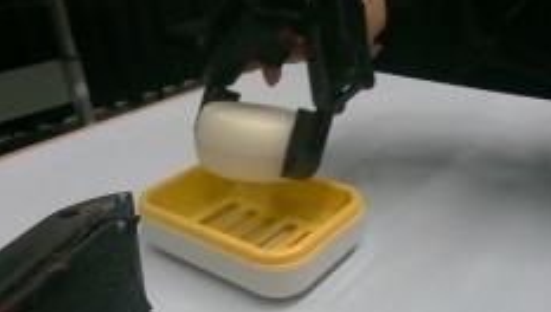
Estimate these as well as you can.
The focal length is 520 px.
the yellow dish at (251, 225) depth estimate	34.8 centimetres
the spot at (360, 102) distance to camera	59.3 centimetres
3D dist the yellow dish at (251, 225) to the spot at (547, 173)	24.9 centimetres
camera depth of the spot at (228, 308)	28.9 centimetres
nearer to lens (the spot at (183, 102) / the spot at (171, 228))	the spot at (171, 228)
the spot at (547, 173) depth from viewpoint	40.2 centimetres
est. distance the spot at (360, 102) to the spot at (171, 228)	33.8 centimetres
